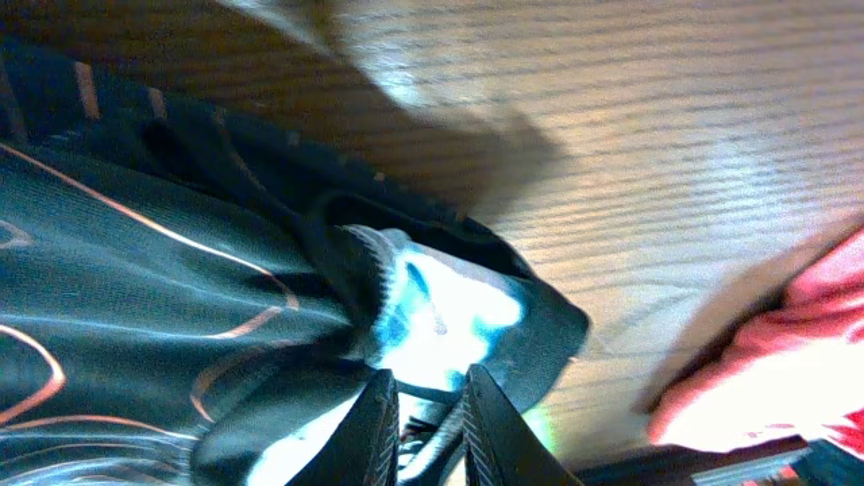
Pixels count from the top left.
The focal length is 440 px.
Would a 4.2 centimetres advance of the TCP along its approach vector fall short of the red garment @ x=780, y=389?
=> yes
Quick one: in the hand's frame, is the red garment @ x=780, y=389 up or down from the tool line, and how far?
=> down by 9.1 centimetres
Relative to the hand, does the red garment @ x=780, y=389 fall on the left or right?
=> right
